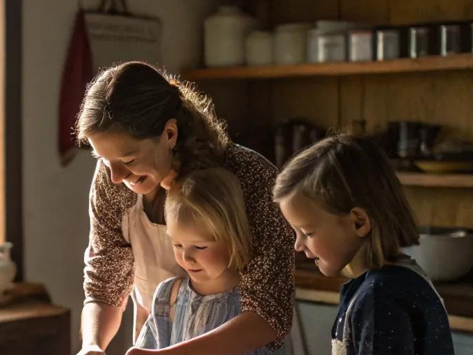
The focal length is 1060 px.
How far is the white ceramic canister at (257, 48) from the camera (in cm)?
415.2
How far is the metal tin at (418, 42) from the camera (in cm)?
365.6
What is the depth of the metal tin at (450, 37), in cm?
356.6
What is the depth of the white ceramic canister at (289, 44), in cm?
406.6
